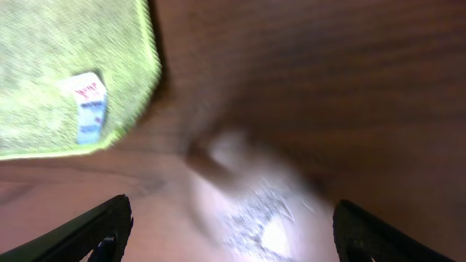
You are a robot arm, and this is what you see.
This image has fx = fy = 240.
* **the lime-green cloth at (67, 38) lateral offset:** left: 0.089 metres
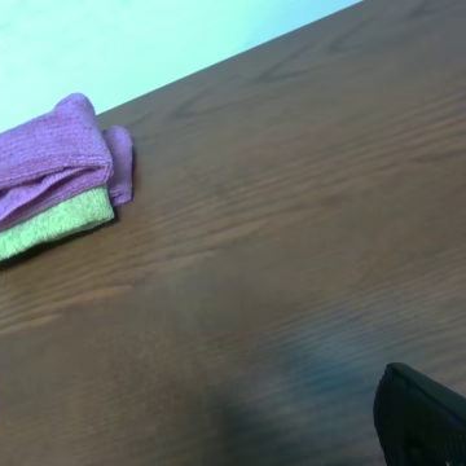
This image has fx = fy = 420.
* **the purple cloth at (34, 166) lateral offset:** left: 0.123 metres
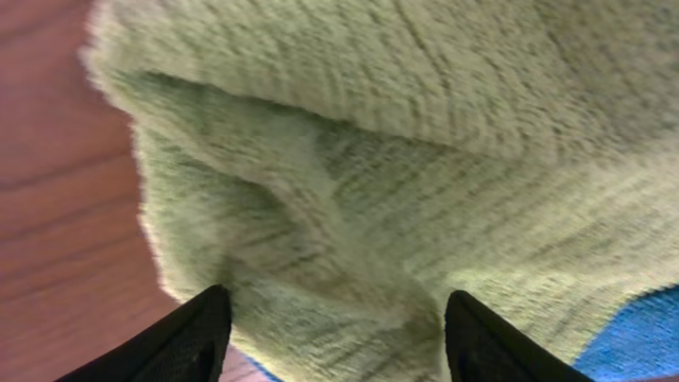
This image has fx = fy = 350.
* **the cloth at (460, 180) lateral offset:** right: 0.033 metres
